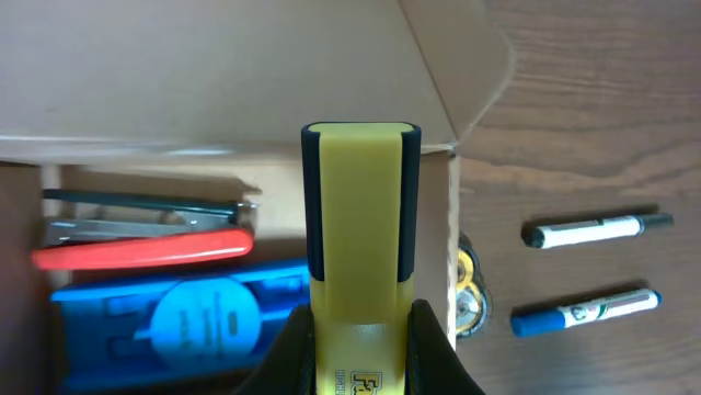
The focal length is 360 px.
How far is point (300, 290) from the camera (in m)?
0.206
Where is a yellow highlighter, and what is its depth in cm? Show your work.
Position in the image: (358, 155)
Endpoints: (309, 258), (412, 258)
Apparent span = 412 - 309 = 103 px
Actual span ≈ 2.2 cm
Depth = focal length * actual span / apparent span = 360 * 2.2 / 103 = 7.7 cm
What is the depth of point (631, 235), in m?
0.297
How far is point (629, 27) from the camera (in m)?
0.283
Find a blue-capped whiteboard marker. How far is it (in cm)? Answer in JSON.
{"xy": [533, 324], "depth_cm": 26.1}
